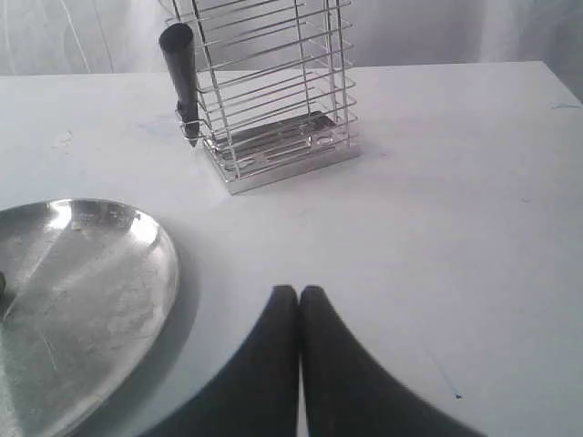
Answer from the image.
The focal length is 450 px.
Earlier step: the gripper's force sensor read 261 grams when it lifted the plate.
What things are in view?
In view are a wire rack, a dark-handled item by the rack, a round metal plate with a small dark object at its edge, a white table and the dark gripper.
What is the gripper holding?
The gripper is not holding anything.
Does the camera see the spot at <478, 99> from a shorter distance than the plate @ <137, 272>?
nope
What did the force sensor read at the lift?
The force sensor read 261 grams.
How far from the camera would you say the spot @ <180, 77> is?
38 cm or so.
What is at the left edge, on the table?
It is a round, silver metal plate or tray.
